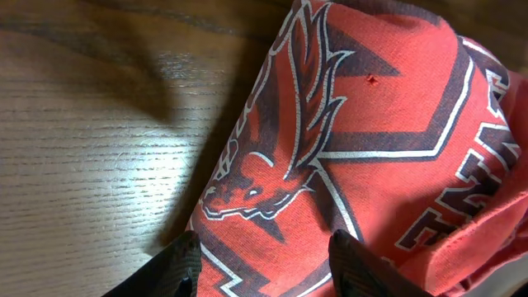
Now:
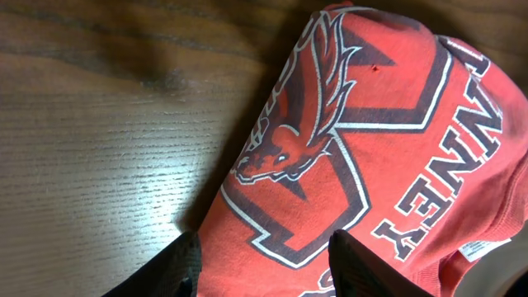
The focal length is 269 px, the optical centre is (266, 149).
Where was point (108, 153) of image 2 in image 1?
[103, 152]
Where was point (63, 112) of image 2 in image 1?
[47, 102]
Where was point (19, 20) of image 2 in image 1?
out of view
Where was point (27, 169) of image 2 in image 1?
[4, 169]
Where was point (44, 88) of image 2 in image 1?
[22, 72]
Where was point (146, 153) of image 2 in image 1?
[147, 153]
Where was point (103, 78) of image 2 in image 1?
[97, 63]
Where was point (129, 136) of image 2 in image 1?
[128, 133]
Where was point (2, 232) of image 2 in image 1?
out of view
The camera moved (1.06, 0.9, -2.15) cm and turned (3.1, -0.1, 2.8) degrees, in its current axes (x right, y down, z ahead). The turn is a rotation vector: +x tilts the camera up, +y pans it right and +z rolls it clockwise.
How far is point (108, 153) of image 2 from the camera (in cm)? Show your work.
In image 1: (103, 152)
Lens distortion: small
Without the rotation = (103, 152) rotated by (-3.1, 0.1, -2.8) degrees = (104, 175)
Shift in y = 175 − 153 = 22 px
Pixels from centre = 175 − 149 = 26 px
Depth = (focal length × move down − pixels from centre × move ahead) / shift = (269 × 0.9 − 26 × (-2.15)) / 22 = (242.1 − (-55.9)) / 22 = 298 / 22 = 13.5 cm
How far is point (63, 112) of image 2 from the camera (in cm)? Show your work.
In image 1: (47, 102)
Lens distortion: small
Without the rotation = (47, 102) rotated by (-3.1, 0.1, -2.8) degrees = (48, 128)
Shift in y = 128 − 112 = 16 px
Pixels from centre = 128 − 149 = -21 px
Depth = (focal length × move down − pixels from centre × move ahead) / shift = (269 × 0.9 − (-21) × (-2.15)) / 16 = (242.1 − 45.15) / 16 = 196.95 / 16 = 12.3 cm
